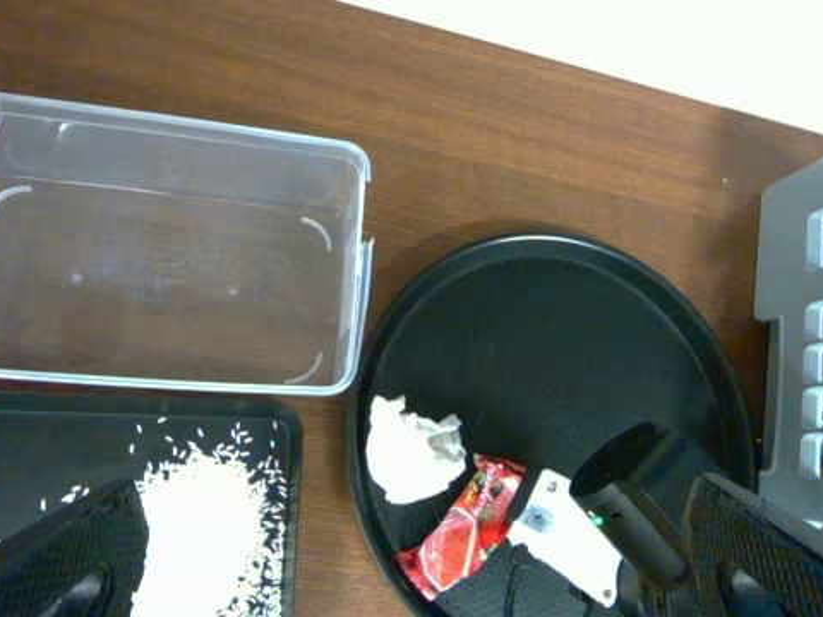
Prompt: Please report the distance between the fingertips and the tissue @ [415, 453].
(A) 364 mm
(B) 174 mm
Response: A

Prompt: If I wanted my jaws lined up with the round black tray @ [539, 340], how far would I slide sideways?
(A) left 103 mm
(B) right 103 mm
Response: B

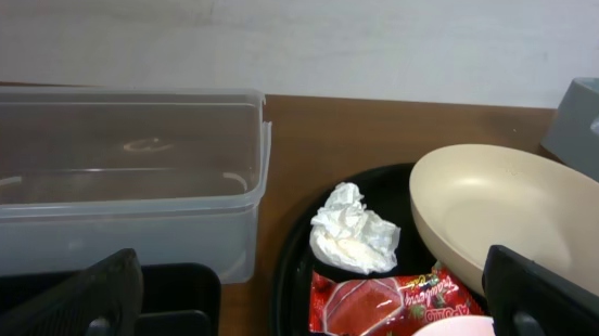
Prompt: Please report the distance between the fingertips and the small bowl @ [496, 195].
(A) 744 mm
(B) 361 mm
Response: B

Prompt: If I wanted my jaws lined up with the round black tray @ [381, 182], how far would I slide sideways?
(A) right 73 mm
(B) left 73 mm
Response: A

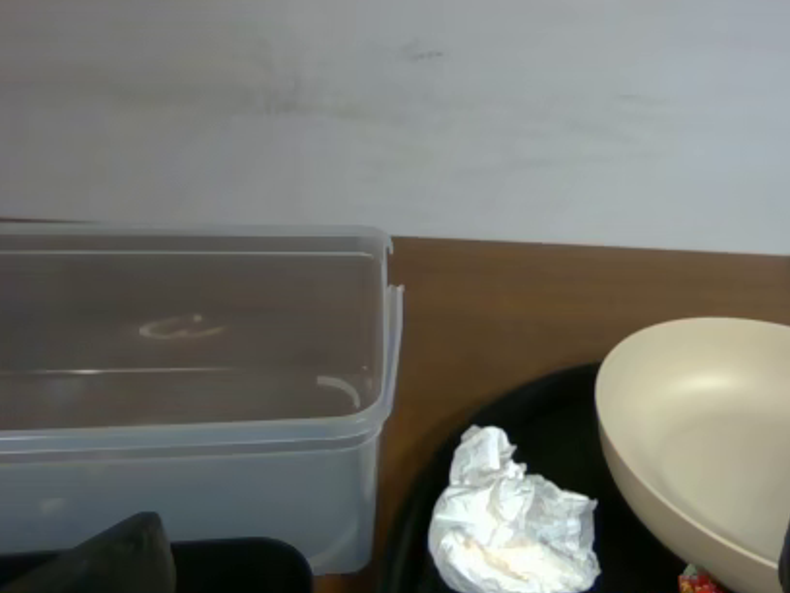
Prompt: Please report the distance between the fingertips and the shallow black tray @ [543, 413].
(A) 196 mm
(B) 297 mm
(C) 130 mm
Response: B

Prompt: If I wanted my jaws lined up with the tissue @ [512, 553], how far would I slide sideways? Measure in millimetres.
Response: right 12 mm

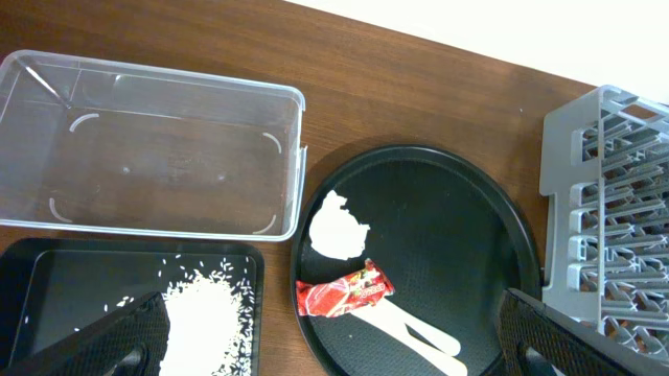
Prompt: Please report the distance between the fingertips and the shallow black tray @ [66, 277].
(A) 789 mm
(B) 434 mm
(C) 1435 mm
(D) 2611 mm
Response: B

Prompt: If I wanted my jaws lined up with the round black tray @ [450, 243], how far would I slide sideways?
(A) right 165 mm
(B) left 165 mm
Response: A

